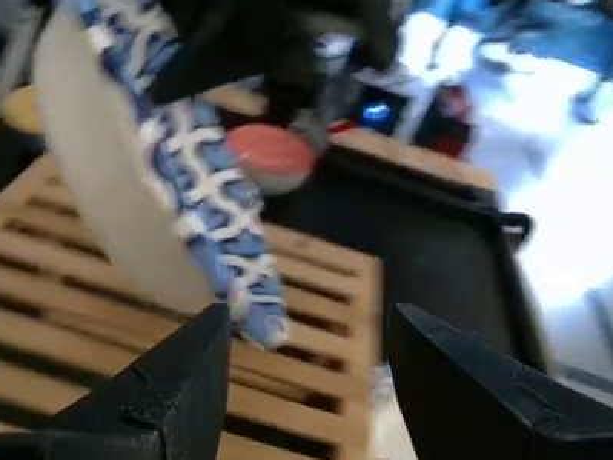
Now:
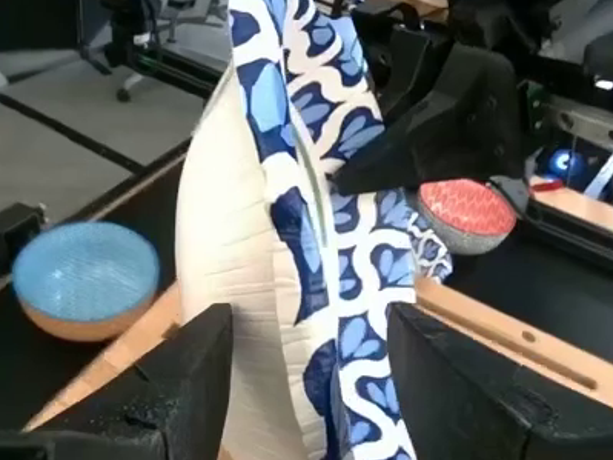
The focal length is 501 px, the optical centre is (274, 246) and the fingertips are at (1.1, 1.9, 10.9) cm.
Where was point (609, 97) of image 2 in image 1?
[321, 4]
